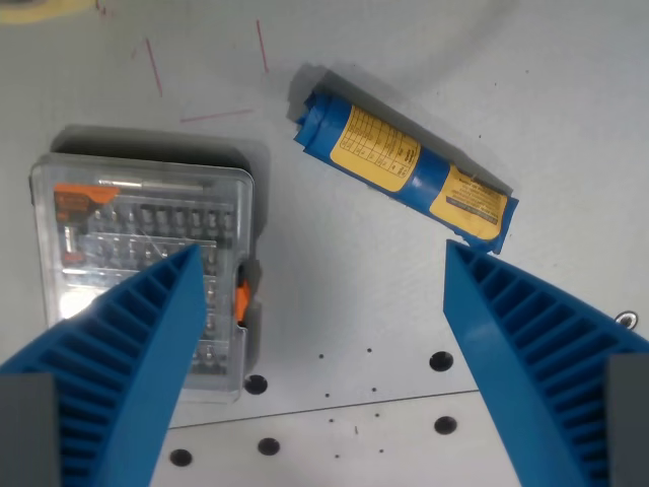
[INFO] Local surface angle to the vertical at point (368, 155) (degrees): 79
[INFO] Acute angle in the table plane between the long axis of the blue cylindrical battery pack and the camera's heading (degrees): 57
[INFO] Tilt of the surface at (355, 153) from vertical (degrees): 74
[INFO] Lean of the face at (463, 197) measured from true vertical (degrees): 79
